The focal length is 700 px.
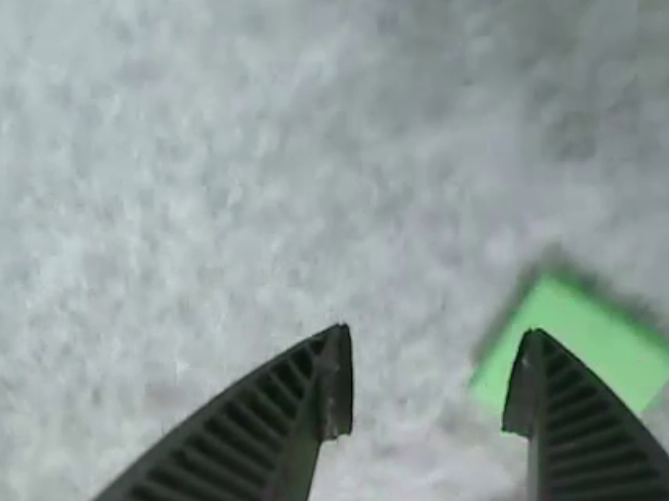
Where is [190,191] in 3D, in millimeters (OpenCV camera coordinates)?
(-39, -16, 196)

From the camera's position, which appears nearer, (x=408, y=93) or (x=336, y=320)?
(x=408, y=93)

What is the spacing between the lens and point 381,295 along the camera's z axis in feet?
0.600

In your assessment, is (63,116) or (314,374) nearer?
(314,374)

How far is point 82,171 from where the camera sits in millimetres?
207

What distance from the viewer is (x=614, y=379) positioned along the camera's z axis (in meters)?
0.157

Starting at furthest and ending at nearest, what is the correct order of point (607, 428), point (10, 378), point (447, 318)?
point (10, 378) > point (447, 318) > point (607, 428)

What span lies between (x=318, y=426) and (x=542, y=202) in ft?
0.264

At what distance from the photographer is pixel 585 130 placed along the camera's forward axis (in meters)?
0.156

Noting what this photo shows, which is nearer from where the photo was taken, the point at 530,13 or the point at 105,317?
the point at 530,13

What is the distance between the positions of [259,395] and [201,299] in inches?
3.91

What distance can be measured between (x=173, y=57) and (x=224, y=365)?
0.085 m

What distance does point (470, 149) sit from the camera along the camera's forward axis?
166mm

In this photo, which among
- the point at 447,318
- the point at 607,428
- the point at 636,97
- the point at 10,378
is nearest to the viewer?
the point at 607,428

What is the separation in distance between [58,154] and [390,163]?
9.8 centimetres

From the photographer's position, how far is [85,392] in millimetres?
225

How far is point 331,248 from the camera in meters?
0.185

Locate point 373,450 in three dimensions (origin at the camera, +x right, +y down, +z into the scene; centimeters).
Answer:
(1.1, 5.5, 19.4)

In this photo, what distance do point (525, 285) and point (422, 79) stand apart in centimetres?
5.6

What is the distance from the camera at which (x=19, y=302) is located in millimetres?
226

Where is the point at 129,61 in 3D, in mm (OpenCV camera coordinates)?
(-54, -50, 194)

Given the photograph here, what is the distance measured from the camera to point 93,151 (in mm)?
205
